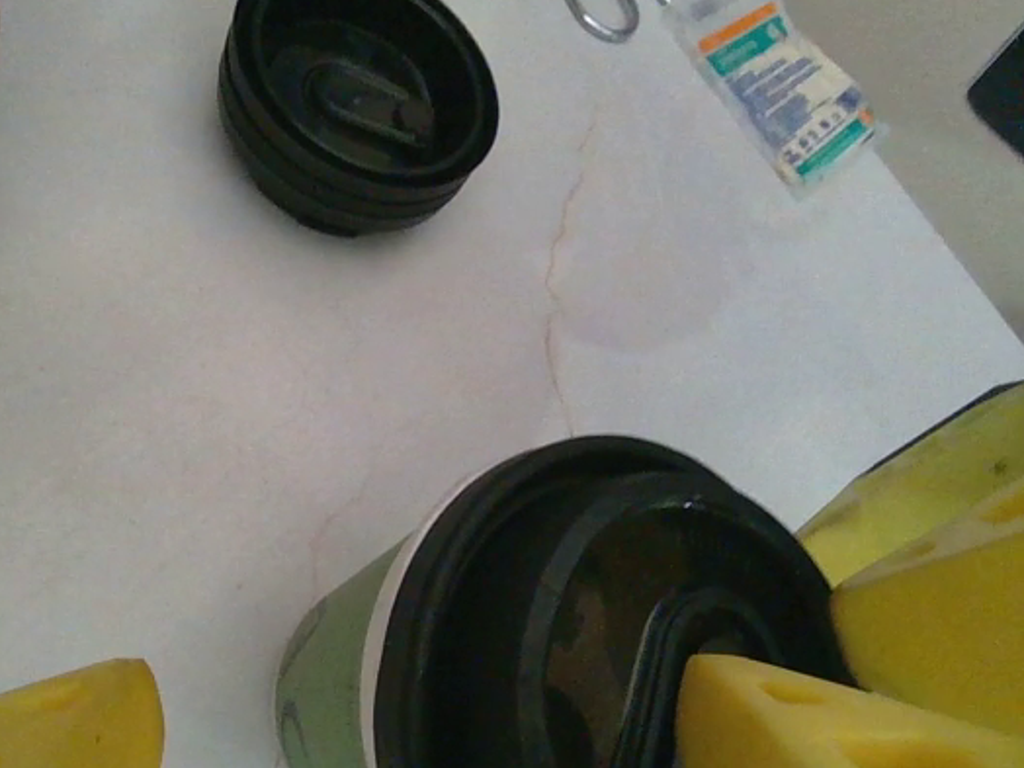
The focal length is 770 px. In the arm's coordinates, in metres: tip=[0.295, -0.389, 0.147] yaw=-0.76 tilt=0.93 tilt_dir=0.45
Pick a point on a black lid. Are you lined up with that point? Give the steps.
Black lid: at (554, 618)
Where the gripper would land if it went straight down: (372, 702)
Gap right in the picture ≈ 0.019 m
Gap up in the picture ≈ 0.010 m
Picture right, in the arm's axes = (cos(yaw), sin(yaw)) = (cos(-0.76), sin(-0.76)) = (0.725, -0.689)
Picture up, in the arm's axes = (-sin(yaw), cos(yaw)) = (0.689, 0.725)
Move = gap right * picture right + gap up * picture up = 0.019 * (0.725, -0.689) + 0.010 * (0.689, 0.725) = (0.021, -0.006) m
New position = tip + move = (0.295, -0.389) + (0.021, -0.006) = (0.316, -0.395) m
Length of the move = sqrt(0.021^2 + (-0.006)^2) = 0.022 m
Lined up (within 0.02 m)? 0.022 >= 0.02, so no
